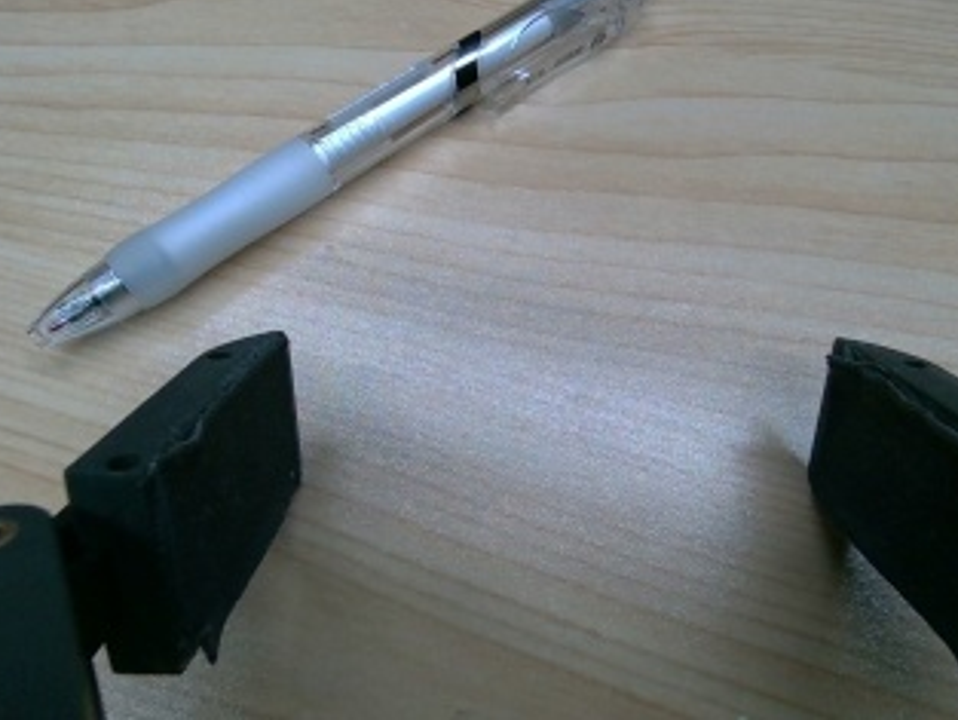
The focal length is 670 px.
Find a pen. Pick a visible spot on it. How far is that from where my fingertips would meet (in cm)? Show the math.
Where the fingertips would meet: at (553, 390), depth ~ 11.2 cm
Pen: at (325, 136), depth ~ 11.9 cm
Ahead = object depth - fingertip depth = 11.9 - 11.2 = 0.7 cm
Right of the fingertips ~ -4.0 cm
Down from the fingertips ~ -4.5 cm
Straight-line distance = sqrt(ahead**2 + right**2 + down**2) = sqrt(0.7**2 + (-4.0)**2 + (-4.5)**2) = 6.1 cm
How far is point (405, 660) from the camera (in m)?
0.089
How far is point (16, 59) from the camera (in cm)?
14.3
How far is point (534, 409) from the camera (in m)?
0.106
